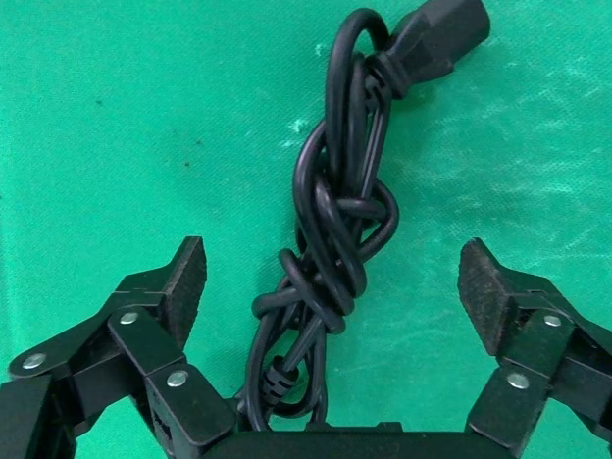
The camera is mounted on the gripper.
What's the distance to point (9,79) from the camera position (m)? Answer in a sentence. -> From the lens, point (9,79) is about 0.197 m away.
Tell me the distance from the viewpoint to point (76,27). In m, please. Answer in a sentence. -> Measured from the camera, point (76,27) is 0.187 m away.
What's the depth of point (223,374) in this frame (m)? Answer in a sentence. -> Point (223,374) has a depth from the camera of 0.224 m.
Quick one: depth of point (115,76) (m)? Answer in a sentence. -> From the lens, point (115,76) is about 0.190 m away.
